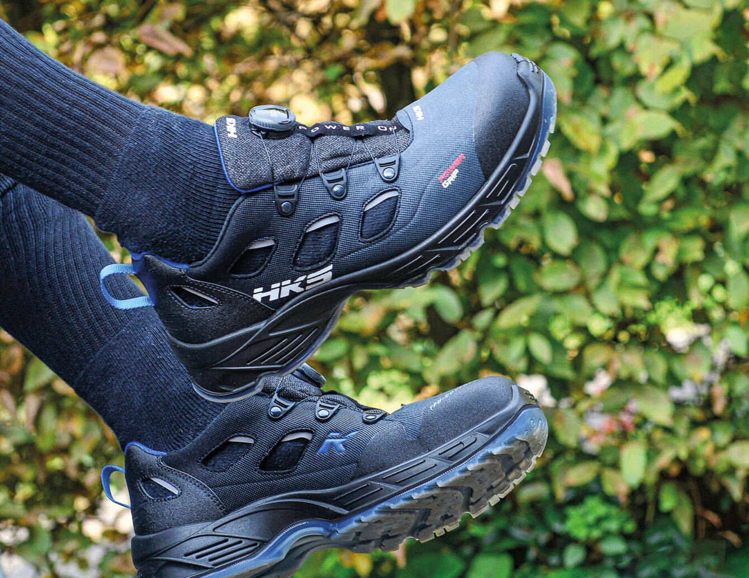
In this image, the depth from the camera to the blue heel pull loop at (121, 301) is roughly seventy-five centimetres.
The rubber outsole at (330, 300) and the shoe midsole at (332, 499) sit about fourteen centimetres from each other.
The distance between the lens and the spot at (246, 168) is seventy-one centimetres.
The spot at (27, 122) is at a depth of sixty-eight centimetres.
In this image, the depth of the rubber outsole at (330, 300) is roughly seventy-three centimetres.
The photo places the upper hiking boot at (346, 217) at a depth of seventy-two centimetres.
